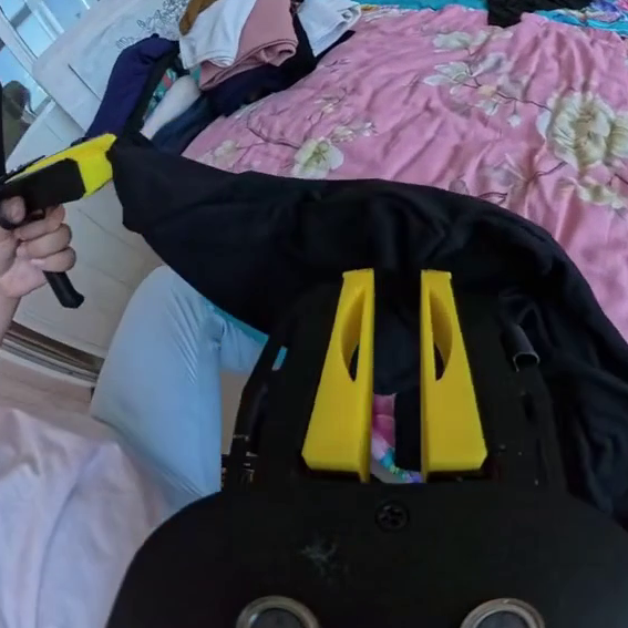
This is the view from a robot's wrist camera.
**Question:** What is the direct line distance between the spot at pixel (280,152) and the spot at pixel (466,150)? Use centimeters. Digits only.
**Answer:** 44.9

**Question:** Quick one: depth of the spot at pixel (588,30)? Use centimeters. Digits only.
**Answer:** 43.8

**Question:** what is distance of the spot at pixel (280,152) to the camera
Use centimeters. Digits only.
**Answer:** 71.9

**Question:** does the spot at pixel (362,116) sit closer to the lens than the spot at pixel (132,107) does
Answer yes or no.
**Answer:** Yes

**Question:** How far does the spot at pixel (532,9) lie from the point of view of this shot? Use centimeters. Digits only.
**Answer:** 55.4

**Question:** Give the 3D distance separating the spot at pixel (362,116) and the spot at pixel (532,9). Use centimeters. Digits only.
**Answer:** 84.5

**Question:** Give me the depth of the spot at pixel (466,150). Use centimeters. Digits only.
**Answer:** 50.0

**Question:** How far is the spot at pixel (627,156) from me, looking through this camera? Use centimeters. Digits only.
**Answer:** 32.3

